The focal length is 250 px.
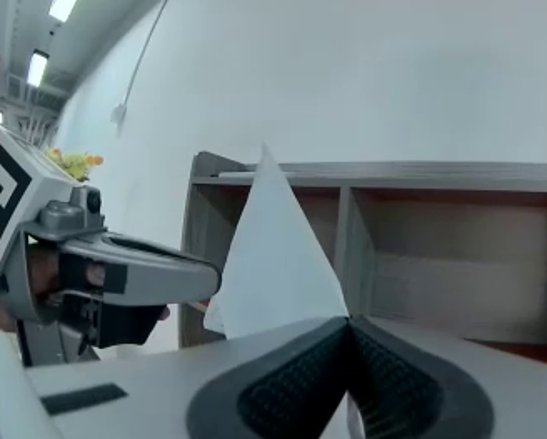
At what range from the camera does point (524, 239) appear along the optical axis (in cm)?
23.7

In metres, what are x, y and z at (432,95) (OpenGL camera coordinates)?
(0.257, 0.210, -0.333)

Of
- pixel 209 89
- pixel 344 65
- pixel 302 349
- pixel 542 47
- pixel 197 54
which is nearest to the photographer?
pixel 302 349

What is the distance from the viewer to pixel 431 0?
0.33 m

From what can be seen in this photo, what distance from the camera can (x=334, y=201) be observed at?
437mm

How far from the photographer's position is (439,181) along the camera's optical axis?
0.707 ft

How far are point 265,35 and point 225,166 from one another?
40.5 centimetres

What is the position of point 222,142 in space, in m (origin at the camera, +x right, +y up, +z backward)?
(-0.138, 0.197, -0.665)

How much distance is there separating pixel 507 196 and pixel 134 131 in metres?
1.31

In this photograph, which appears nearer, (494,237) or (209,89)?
(494,237)

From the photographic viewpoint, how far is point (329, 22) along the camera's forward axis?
48.4 centimetres

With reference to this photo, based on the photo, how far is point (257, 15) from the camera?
0.66 m

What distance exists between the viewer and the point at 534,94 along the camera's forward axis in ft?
0.73

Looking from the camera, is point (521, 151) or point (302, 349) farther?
point (521, 151)

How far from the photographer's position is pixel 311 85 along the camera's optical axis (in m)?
0.50

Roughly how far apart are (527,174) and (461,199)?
4.83 inches

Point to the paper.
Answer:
[269,247]

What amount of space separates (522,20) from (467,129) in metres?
0.26
